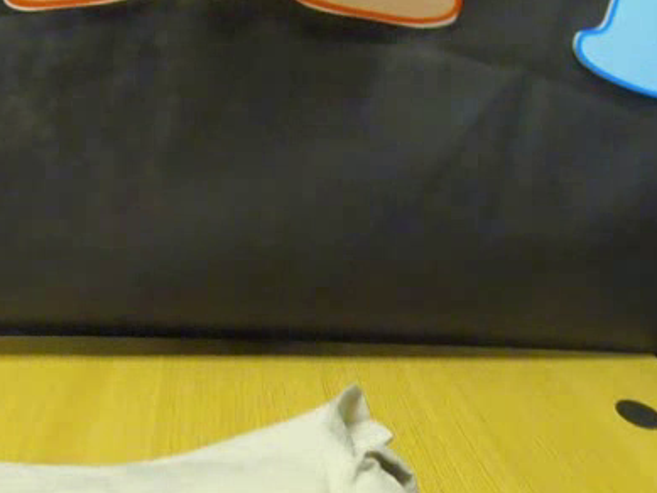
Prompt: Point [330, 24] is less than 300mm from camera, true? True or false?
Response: False

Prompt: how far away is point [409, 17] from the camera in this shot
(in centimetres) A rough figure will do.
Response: 37cm

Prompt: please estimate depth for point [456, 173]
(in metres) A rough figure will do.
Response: 0.42m

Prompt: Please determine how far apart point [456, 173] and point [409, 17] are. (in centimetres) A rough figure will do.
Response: 15cm

